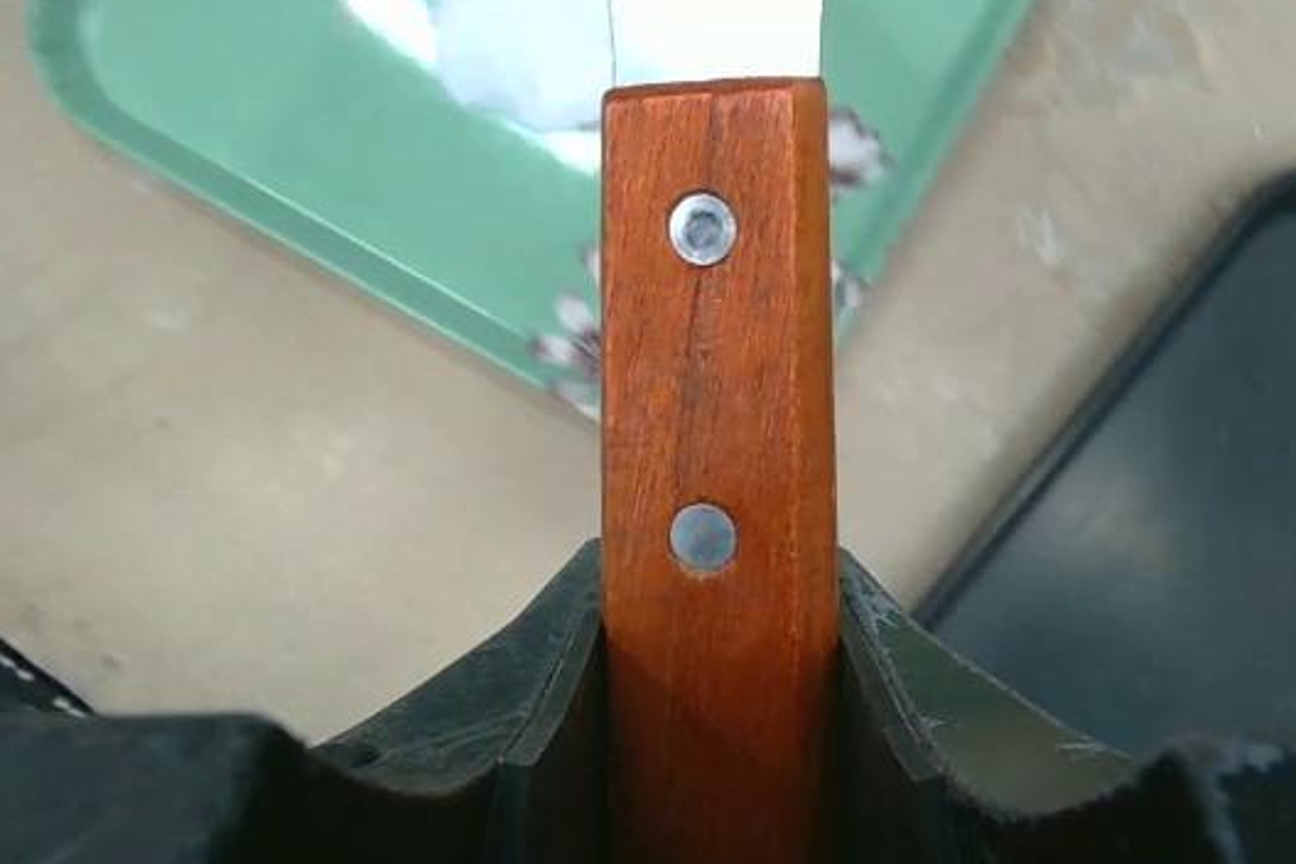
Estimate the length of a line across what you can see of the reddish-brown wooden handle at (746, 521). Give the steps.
Real size ≈ 2.2 cm
Endpoints: (603, 523), (832, 521)
Size in the image = √((832 − 603)² + (523 − 521)²) = 229 px
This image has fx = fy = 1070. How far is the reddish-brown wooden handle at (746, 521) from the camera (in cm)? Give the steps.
Distance from the camera = focal length × real size ÷ size in the image = 1070 × 2.2 ÷ 229 = 10.3 cm
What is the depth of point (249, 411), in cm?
39.3
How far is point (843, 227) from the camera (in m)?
0.376
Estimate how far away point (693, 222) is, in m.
0.102
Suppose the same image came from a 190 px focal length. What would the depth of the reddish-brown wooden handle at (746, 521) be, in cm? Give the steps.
Distance from the camera = focal length × real size ÷ size in the image = 190 × 2.2 ÷ 229 = 1.8 cm
